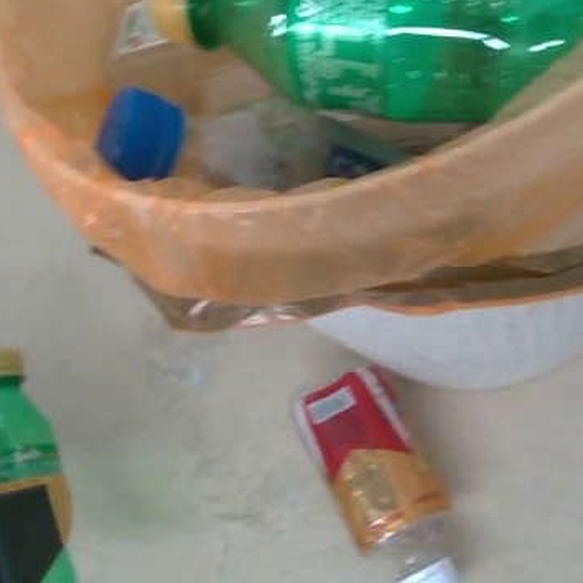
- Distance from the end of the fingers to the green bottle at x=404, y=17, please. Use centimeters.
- about 12.3 cm
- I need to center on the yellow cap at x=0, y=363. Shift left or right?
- left
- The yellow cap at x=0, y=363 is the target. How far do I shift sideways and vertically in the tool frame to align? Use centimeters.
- 18.0 cm left / 16.9 cm down
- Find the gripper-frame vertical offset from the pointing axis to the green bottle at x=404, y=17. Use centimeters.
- 4.7 cm up
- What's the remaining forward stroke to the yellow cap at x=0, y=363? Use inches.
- about 9.5 in
